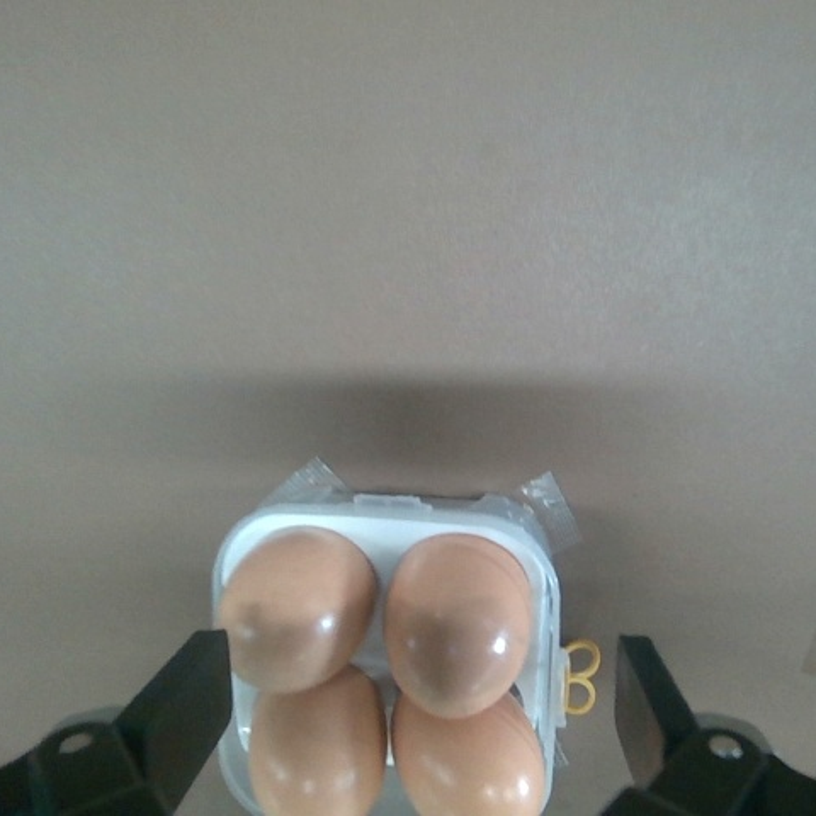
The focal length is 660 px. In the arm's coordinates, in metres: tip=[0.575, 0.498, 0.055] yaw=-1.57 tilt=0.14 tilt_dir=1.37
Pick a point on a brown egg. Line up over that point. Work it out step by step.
Brown egg: at (296, 604)
Spot straight below the gripper: (434, 639)
Gap right in the image ≈ -0.038 m
Gap up in the image ≈ 0.007 m
Image right, in the arm's axes = (cos(yaw), sin(yaw)) = (cos(-1.57), sin(-1.57)) = (0.001, -1.000)
Image up, in the arm's axes = (-sin(yaw), cos(yaw)) = (1.000, 0.001)
Move = gap right * image right + gap up * image up = -0.038 * (0.001, -1.000) + 0.007 * (1.000, 0.001) = (0.007, 0.038) m
New position = tip + move = (0.575, 0.498) + (0.007, 0.038) = (0.582, 0.536) m
Length of the move = sqrt(0.007^2 + 0.038^2) = 0.039 m
Already lined up (within 0.02 m)? 0.039 >= 0.02, so no
